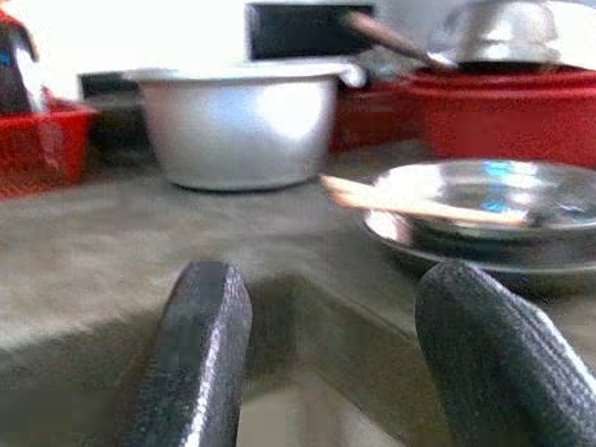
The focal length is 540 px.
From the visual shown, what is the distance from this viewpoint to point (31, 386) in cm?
27.9

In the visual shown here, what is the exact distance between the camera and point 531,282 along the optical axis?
29.4 centimetres

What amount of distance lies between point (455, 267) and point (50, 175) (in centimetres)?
57.5

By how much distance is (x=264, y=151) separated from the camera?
0.532m

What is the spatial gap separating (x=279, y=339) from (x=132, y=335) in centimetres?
10.5

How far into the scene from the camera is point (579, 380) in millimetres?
63

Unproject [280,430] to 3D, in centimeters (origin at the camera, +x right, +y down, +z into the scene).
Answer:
(-1.3, 15.3, 39.5)

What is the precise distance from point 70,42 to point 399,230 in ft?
2.060

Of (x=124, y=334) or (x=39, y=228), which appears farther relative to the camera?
(x=39, y=228)

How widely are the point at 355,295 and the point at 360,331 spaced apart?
0.021 m

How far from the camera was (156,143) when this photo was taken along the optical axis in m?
0.574

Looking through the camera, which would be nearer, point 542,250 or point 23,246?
point 542,250

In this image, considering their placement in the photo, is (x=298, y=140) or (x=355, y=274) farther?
(x=298, y=140)

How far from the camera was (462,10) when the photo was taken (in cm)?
61.3

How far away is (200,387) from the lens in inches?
2.45

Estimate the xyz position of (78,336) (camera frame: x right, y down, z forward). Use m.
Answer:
(-0.119, 0.061, 0.288)

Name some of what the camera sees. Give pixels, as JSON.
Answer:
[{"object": "stacked steel plates", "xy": [526, 220]}]

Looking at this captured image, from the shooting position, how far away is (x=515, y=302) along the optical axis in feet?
0.259
